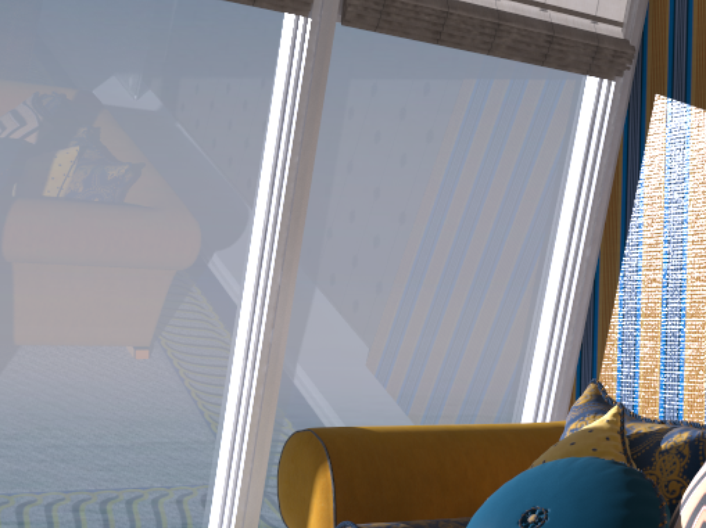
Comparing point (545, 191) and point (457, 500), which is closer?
point (457, 500)

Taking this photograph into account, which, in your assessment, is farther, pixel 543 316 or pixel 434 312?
pixel 434 312

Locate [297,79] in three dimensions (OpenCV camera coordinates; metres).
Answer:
(-0.19, -0.64, 4.38)

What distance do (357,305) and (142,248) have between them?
5.08 meters

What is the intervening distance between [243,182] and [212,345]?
369 cm

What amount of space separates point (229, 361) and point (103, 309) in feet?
9.67

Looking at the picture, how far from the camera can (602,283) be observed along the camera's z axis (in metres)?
5.16

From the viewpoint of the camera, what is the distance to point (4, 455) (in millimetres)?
25778

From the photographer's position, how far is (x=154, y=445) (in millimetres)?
27142

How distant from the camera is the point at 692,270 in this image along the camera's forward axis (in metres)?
4.71

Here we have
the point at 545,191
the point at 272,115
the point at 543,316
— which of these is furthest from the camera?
the point at 545,191

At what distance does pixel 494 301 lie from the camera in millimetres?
29772

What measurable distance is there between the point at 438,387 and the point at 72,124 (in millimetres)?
10188

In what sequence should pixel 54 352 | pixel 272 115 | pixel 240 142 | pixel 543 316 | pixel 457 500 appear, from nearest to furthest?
pixel 457 500
pixel 272 115
pixel 543 316
pixel 54 352
pixel 240 142

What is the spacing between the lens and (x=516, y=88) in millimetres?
30084

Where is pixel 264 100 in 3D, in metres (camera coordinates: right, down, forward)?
(-1.96, -3.67, 28.24)

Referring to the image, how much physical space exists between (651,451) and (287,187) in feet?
6.73

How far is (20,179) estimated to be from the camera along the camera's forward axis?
85.1 feet

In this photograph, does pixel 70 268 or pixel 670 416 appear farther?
pixel 70 268

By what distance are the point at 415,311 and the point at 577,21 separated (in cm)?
2451

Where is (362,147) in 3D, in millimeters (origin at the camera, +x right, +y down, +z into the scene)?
(246, -2714, 29028)

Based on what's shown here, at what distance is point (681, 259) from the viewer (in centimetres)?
477

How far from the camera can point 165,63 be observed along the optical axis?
27.5 meters
